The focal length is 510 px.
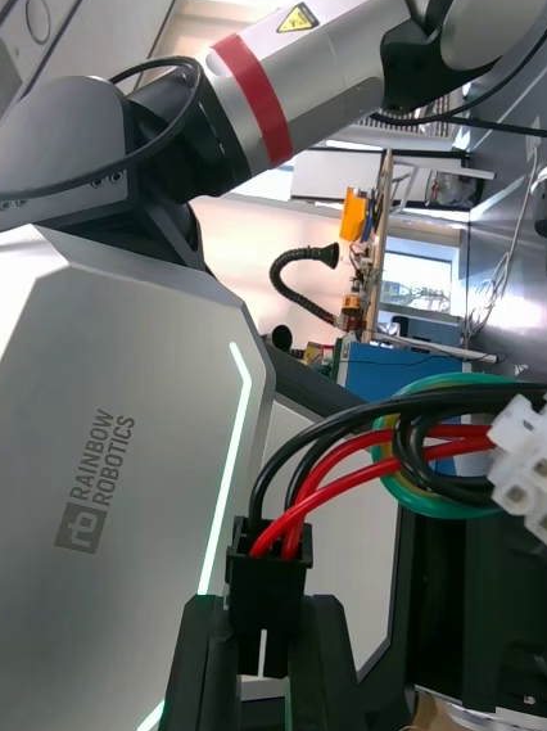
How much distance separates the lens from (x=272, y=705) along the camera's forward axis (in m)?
0.219

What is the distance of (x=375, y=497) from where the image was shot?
271mm

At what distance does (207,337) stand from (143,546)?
0.098 meters

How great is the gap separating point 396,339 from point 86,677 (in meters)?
2.634

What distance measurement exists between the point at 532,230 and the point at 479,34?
2.372m

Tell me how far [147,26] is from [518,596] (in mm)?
4225

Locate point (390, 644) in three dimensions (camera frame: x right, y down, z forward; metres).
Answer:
(0.058, 0.138, 0.249)

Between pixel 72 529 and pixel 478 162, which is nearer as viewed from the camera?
pixel 72 529

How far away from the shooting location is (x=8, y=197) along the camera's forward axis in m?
0.244

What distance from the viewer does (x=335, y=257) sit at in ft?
10.030

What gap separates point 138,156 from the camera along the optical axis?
0.251 metres

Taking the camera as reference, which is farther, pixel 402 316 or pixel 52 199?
pixel 402 316

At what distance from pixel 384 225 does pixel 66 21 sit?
2.127 meters

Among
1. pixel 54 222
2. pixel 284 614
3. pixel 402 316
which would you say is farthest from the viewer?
pixel 402 316

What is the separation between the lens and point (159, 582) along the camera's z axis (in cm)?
20.2

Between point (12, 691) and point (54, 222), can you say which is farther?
point (54, 222)

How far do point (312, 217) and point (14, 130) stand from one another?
352.0 cm

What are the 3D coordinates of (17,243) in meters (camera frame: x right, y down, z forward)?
(-0.126, -0.060, 0.246)

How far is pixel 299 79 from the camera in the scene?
325mm

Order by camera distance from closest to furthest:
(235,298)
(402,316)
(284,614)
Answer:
(284,614), (235,298), (402,316)

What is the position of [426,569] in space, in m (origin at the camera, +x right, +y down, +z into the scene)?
(0.095, 0.127, 0.312)

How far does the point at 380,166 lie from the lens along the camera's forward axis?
3395 mm

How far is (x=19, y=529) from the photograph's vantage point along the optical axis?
0.188 meters
